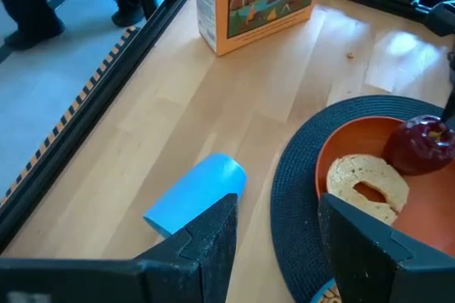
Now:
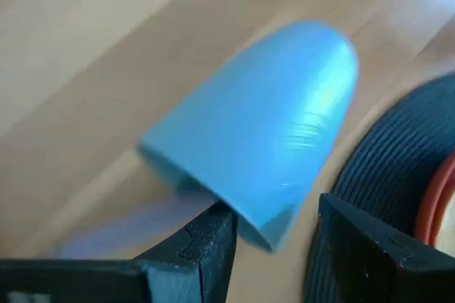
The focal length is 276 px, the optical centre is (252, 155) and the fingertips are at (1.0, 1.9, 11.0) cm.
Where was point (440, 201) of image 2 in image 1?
[322, 180]
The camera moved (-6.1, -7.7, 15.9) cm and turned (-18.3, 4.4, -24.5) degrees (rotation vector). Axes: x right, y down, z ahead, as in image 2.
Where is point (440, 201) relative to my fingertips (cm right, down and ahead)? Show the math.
In image 1: (322, 180)
Lens distortion: small
With the camera's turn undone = (322, 180) rotated by (18.3, -4.4, 24.5) degrees = (303, 116)
Shift in x = 303 - 440 = -137 px
Pixels from centre = 303 - 252 = 51 px
Depth = (focal length · move right - pixels from centre · move ahead) / shift = (276 · (-6.1) - 51 · 15.9) / (-137) = (-1683.6 - 810.9) / (-137) = -2494.5 / (-137) = 18.2 cm
Right of the camera ≈ 12.6 cm
Down from the camera ≈ 3.1 cm
Offset = (right, down, depth) - fingertips = (12.6, 3.1, 18.2) - (1.0, 1.9, 11.0) = (11.6, 1.2, 7.2) cm
Between the fingers? no
